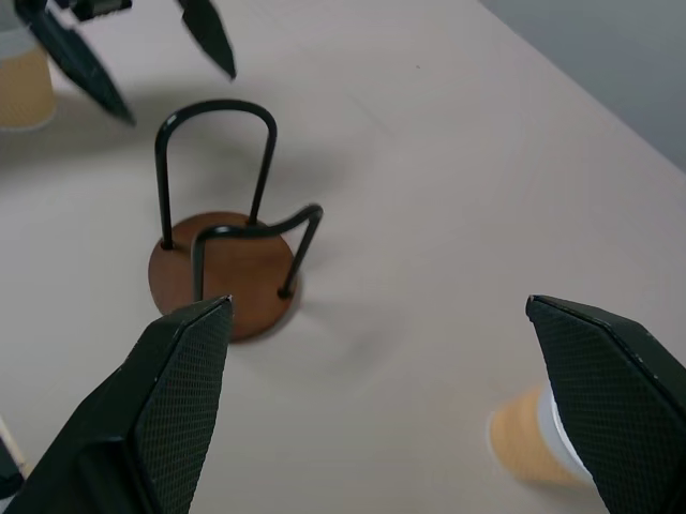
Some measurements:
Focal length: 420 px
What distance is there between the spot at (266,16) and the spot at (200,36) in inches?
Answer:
10.2
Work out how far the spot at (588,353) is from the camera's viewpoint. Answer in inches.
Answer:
3.1
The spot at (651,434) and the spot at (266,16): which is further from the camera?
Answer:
spot at (266,16)
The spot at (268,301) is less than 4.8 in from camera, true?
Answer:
No.
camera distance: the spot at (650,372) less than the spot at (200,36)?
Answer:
Yes.
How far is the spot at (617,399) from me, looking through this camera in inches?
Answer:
2.8
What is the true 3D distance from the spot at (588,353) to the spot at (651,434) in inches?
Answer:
0.7
